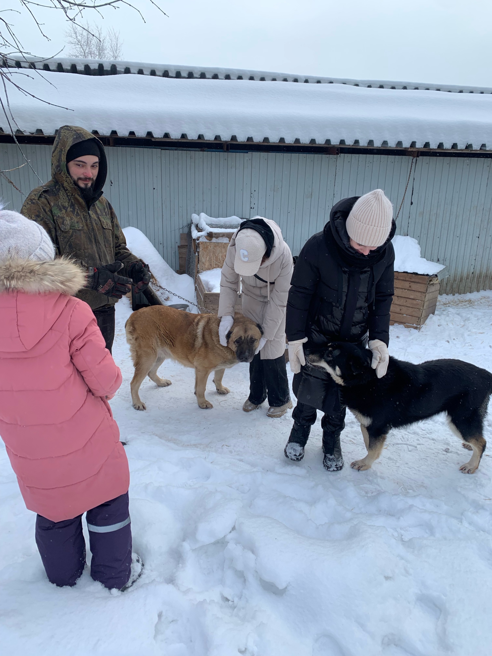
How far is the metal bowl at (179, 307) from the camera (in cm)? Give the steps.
Endpoints: (166, 306), (189, 307)
True size: about 37.9 cm
Apparent size = sqrt((189 - 166)^2 + (307 - 306)^2) = 23 px
Focal length: about 390 px
Depth = focal length * true size / apparent size = 390 * 37.9 / 23 = 642.7 cm
